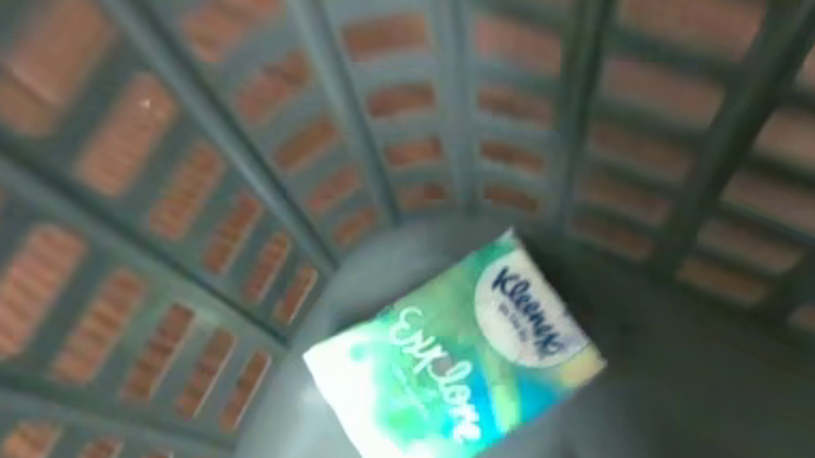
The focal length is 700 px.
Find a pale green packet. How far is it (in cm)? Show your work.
Pixel: (473, 354)
Edges: (348, 431), (563, 304)
Size in the image = √((563 - 348)² + (431 - 304)²) = 250 px
Real size ≈ 7.1 cm
Depth = focal length · real size / size in the image = 700 · 7.1 / 250 = 19.9 cm
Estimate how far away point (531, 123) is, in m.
0.171
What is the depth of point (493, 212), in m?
0.221
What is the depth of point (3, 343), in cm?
12.0
